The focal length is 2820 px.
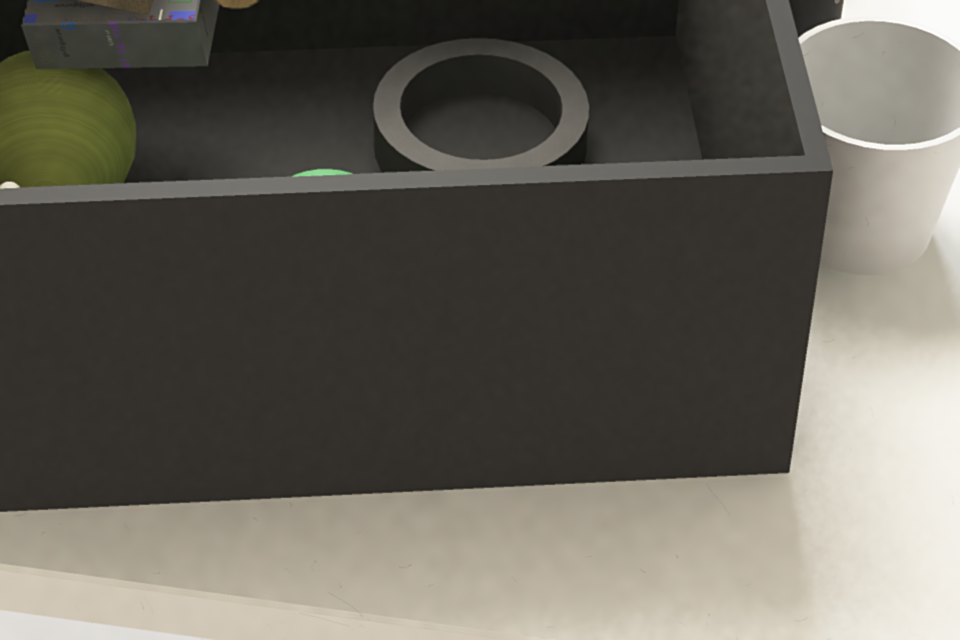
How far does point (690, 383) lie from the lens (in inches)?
45.15

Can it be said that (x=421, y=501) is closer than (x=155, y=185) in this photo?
No

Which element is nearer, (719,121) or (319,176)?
(319,176)

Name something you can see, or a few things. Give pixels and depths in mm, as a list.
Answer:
- cup (884, 106): 1296 mm

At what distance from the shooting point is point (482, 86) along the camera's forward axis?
1356 mm

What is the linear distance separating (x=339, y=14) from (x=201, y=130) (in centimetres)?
9.2

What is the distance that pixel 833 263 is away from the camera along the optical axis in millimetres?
1278

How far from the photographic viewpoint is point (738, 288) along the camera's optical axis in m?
1.11

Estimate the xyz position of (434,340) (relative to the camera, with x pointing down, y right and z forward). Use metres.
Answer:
(0.008, -0.018, 1.117)

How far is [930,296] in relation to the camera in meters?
1.27

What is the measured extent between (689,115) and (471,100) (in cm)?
10.5

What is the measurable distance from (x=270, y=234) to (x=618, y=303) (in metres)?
0.14

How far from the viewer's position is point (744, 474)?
118.8 centimetres

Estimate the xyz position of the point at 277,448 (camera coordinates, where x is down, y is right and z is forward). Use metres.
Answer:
(0.052, -0.083, 1.153)

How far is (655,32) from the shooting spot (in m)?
1.39

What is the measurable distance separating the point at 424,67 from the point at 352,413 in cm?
25.0

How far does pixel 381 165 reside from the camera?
1314 mm
